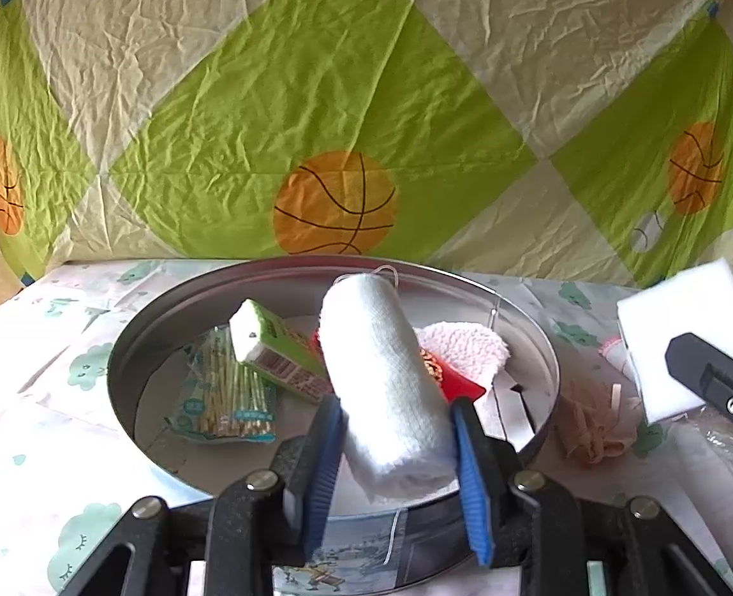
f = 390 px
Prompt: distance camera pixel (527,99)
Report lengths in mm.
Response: Depth: 392 millimeters.

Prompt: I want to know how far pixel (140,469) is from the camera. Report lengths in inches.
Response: Approximately 7.4 inches.

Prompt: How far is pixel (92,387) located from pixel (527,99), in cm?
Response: Estimated: 52.7 centimeters.

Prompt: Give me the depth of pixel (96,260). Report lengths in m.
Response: About 0.488 meters from the camera.

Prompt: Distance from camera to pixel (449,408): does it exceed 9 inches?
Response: No

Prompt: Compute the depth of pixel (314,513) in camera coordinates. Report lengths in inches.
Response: Approximately 2.9 inches.

